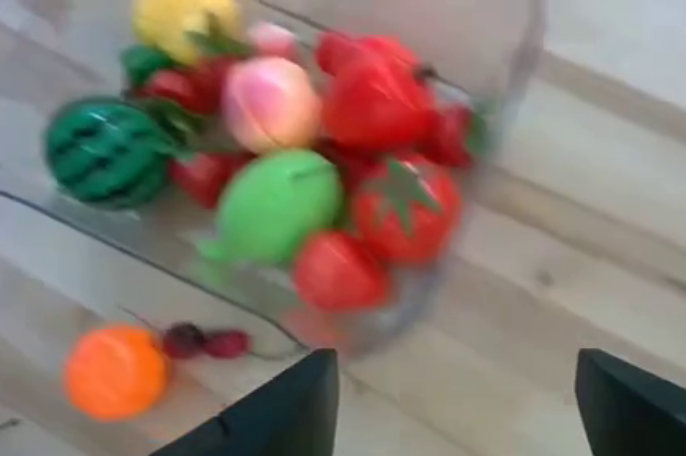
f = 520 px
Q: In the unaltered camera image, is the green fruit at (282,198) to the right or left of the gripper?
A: left
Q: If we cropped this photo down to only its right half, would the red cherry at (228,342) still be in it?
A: no
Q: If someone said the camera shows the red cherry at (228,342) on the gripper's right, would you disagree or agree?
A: disagree
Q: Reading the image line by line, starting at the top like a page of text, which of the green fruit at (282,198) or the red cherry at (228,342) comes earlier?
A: the green fruit
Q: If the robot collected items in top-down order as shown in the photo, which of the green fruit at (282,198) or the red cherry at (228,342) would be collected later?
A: the red cherry
